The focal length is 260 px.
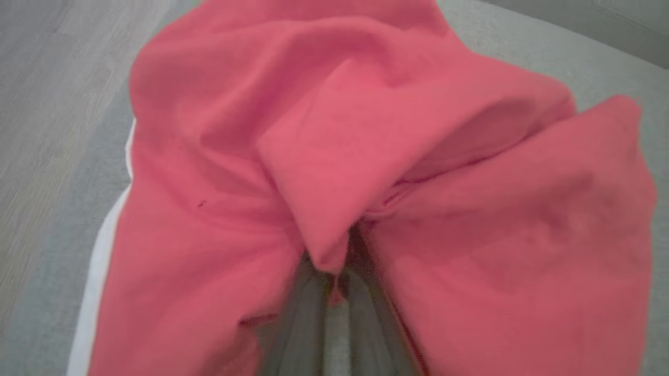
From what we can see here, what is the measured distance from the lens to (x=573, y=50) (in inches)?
7.28

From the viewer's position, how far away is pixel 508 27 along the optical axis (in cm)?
18.5

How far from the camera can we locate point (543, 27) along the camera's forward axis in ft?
0.630

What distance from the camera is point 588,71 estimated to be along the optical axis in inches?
6.96
